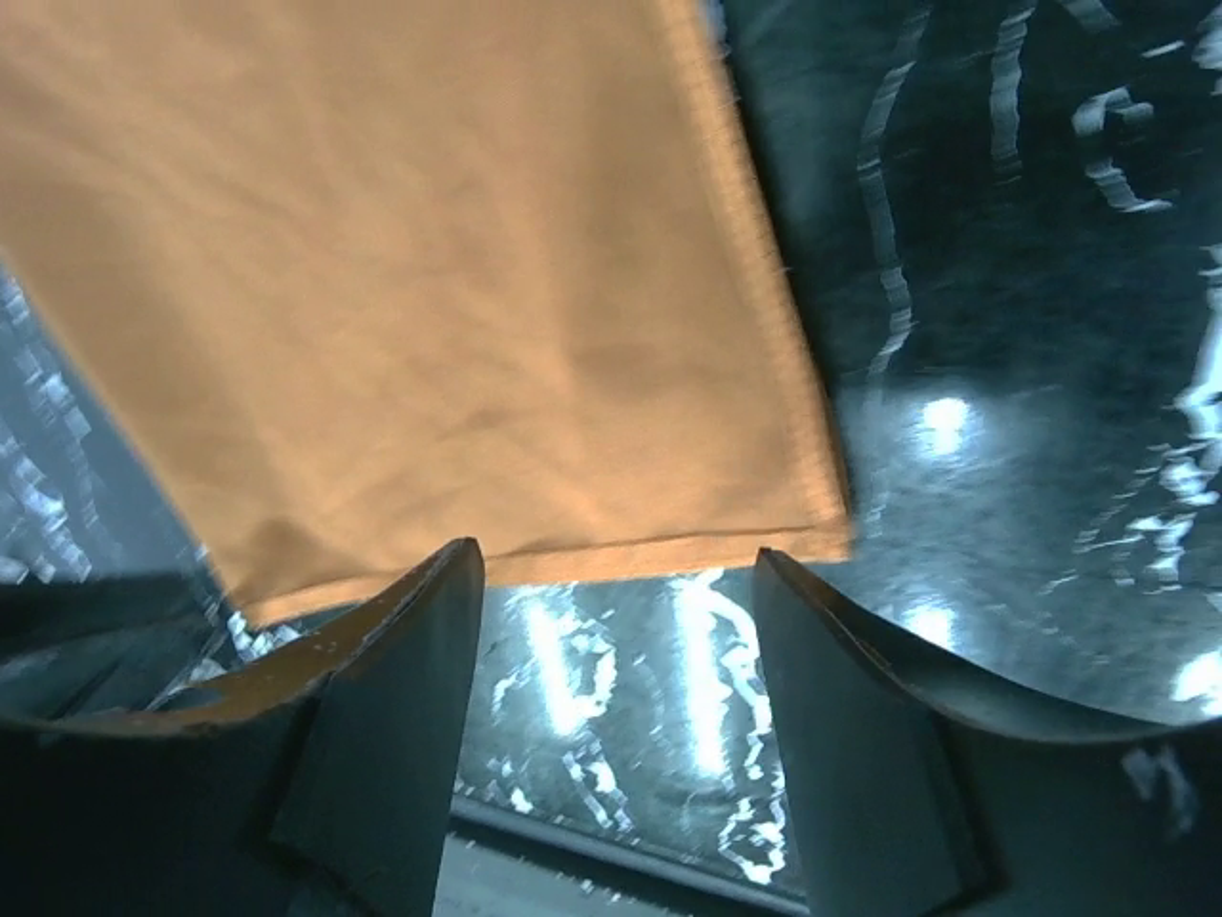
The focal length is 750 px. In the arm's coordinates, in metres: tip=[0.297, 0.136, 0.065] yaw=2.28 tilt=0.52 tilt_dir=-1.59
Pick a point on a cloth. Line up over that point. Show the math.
Cloth: at (409, 276)
Going straight down, the gripper lands at: (695, 442)
Offset right in the image ≈ -0.081 m
Offset up in the image ≈ 0.036 m
Image right, in the arm's axes = (cos(yaw), sin(yaw)) = (cos(2.28), sin(2.28)) = (-0.651, 0.759)
Image up, in the arm's axes = (-sin(yaw), cos(yaw)) = (-0.759, -0.651)
Move = offset right × image right + offset up × image up = -0.081 × (-0.651, 0.759) + 0.036 × (-0.759, -0.651) = (0.025, -0.085) m
New position = tip + move = (0.297, 0.136) + (0.025, -0.085) = (0.322, 0.051) m
Length of the move = √(0.025² + (-0.085)²) = 0.089 m
Lined up already (within 0.02 m)? 0.089 ≥ 0.02, so no
